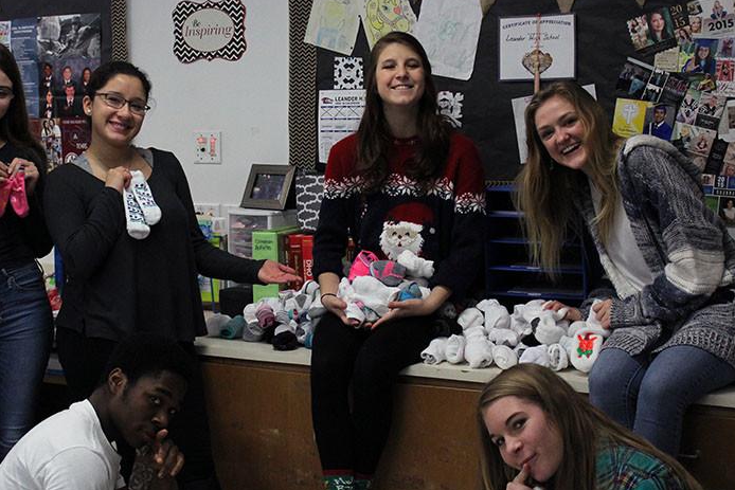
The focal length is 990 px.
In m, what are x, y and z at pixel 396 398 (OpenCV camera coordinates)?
(0.07, 0.37, 2.37)

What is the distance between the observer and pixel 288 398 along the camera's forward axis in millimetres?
2493

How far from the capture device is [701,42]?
258 cm

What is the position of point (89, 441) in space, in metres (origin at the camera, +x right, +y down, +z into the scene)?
(-0.51, 0.36, 1.78)

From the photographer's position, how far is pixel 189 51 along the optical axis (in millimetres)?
3244

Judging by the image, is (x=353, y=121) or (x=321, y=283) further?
(x=353, y=121)

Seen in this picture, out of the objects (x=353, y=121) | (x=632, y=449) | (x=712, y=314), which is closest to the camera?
(x=632, y=449)

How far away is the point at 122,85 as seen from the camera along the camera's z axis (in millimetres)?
2379

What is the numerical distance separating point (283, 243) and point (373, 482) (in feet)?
2.79

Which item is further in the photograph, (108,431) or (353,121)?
(353,121)

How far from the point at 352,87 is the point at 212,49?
0.53 m

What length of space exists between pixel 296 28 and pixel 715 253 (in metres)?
1.50

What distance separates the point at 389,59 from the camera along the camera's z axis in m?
2.46

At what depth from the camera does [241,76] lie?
10.4 ft

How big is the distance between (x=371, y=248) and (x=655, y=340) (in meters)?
0.76

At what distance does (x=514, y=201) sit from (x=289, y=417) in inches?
31.8

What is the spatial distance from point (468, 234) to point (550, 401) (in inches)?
34.2

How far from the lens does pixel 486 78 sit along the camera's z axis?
2829mm

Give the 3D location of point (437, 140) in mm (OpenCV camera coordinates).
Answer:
(177, -264, 2495)

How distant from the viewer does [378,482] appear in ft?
7.88

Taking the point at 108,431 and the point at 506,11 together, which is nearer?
the point at 108,431

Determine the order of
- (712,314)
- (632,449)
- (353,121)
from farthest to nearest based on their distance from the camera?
(353,121) > (712,314) > (632,449)

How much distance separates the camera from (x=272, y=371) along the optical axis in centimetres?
250
